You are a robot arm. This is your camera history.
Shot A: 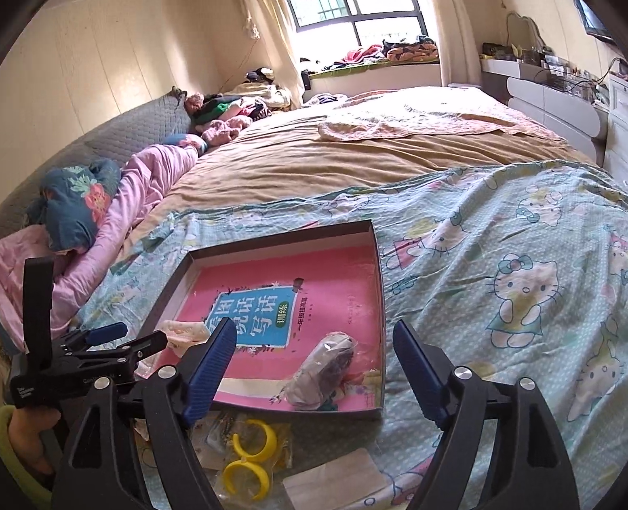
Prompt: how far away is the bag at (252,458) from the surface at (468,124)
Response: 85.9 cm

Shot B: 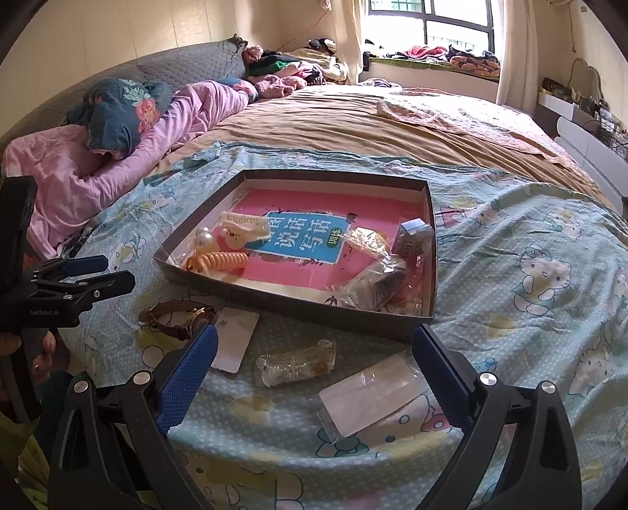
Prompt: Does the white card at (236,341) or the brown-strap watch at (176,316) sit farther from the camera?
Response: the brown-strap watch

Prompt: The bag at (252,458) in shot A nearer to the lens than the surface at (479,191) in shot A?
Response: yes

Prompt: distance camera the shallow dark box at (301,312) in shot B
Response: 20.9 cm

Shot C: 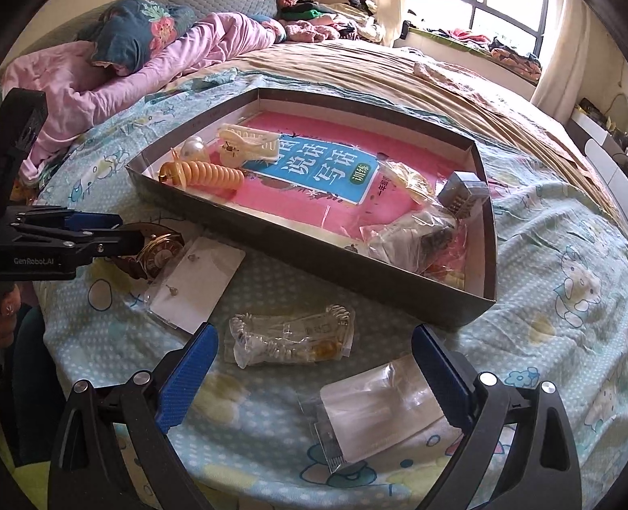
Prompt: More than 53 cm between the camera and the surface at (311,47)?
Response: yes

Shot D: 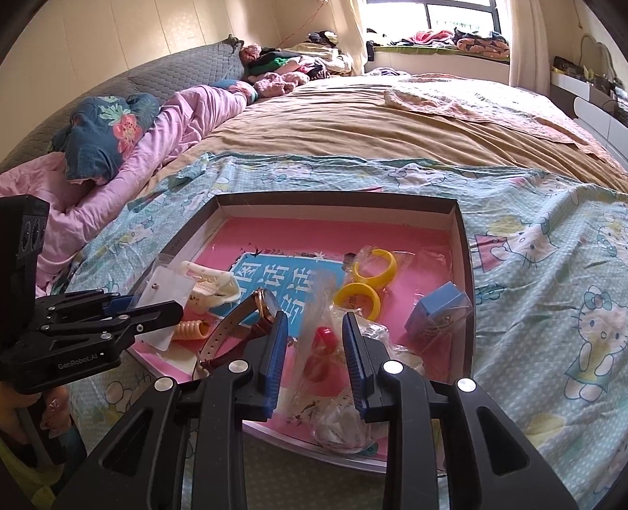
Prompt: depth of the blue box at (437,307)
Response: 13.0 cm

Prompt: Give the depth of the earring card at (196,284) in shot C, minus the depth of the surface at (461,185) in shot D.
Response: -13.9 cm

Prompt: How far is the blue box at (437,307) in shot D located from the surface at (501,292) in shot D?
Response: 8.7 cm

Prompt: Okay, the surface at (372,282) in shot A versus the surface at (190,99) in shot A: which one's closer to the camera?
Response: the surface at (372,282) in shot A

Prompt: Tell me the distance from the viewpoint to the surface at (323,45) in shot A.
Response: 223.0 cm

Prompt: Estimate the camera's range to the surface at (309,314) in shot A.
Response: 26.6 cm

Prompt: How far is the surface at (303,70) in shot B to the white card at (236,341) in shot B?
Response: 216.9 cm

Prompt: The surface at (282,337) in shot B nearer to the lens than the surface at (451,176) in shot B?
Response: yes

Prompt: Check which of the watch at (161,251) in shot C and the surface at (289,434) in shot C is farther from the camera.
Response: the watch at (161,251) in shot C

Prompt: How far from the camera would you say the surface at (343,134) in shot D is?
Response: 49.5 cm

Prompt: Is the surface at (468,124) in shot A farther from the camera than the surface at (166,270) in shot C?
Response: yes

